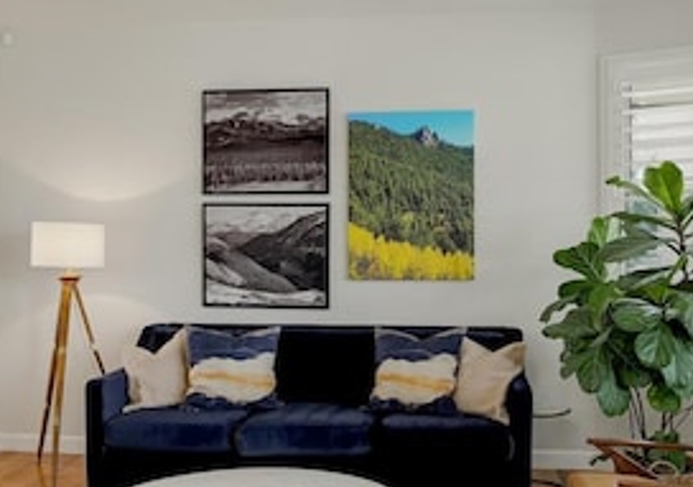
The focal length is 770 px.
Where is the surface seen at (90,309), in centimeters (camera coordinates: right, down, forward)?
(-167, 45, 515)

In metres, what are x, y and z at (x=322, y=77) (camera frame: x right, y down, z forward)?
(-0.14, -1.03, 4.94)

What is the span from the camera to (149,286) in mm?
5086

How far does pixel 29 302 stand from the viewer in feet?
17.2

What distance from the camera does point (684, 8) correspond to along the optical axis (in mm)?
4367

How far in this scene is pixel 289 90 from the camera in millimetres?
4953

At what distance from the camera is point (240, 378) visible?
4310mm

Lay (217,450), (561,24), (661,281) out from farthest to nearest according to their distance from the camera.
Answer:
(561,24) > (217,450) > (661,281)

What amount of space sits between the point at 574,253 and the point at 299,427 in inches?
63.8

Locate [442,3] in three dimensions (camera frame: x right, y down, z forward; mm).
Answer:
(590, -1442, 4730)

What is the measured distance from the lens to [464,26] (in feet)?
15.7

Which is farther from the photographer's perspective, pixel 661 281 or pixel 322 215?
pixel 322 215

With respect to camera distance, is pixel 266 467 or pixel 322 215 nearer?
pixel 266 467

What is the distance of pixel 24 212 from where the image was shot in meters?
5.27

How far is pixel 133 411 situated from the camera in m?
4.11

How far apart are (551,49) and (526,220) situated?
105 cm

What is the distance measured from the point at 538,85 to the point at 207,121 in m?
2.09

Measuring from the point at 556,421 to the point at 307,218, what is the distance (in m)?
2.00

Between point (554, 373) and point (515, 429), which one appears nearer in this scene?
point (515, 429)

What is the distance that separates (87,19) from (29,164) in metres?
1.02

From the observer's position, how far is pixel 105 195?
203 inches

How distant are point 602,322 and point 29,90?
398cm

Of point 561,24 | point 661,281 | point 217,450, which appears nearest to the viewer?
point 661,281
